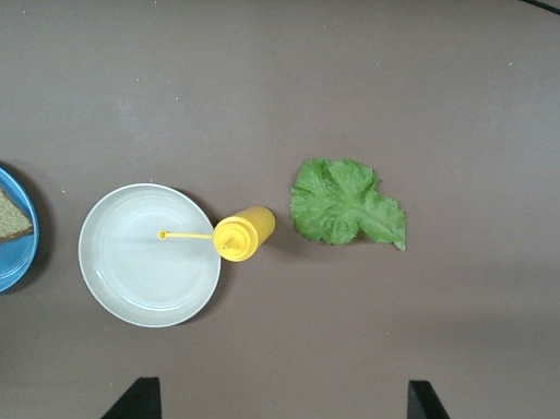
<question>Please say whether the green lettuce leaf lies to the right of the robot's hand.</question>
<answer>yes</answer>
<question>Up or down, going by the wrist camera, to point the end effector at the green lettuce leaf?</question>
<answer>up</answer>
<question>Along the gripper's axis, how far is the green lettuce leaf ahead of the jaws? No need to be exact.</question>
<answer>roughly 16 inches</answer>
